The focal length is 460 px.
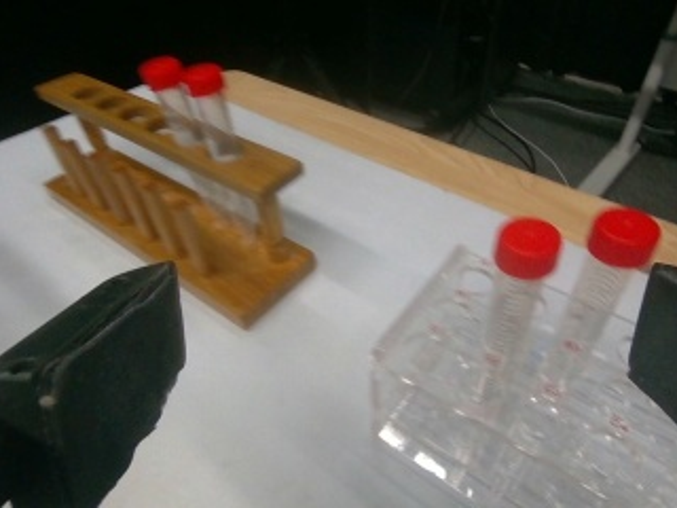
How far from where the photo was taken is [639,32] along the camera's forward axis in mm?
1656

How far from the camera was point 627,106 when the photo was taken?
5.629 feet

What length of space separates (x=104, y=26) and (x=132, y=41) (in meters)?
0.078

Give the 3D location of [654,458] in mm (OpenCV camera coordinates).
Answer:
(106, 68, 148)

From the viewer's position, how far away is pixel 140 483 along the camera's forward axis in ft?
0.728

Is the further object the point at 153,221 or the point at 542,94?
the point at 542,94

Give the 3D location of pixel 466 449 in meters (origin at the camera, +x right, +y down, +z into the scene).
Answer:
(0.062, 0.094, 0.218)

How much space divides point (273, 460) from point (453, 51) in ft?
4.847

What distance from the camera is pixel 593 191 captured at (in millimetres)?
1315

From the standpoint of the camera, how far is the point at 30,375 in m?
0.055

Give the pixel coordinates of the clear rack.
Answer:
(546, 445)

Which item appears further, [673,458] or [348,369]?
[348,369]

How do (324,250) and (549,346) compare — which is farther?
(324,250)

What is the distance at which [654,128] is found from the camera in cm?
154.9

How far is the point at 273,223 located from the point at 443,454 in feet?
0.523

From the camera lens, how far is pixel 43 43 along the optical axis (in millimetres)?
870

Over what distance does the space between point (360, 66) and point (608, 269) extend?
58.13 inches

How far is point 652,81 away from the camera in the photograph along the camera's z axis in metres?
1.293
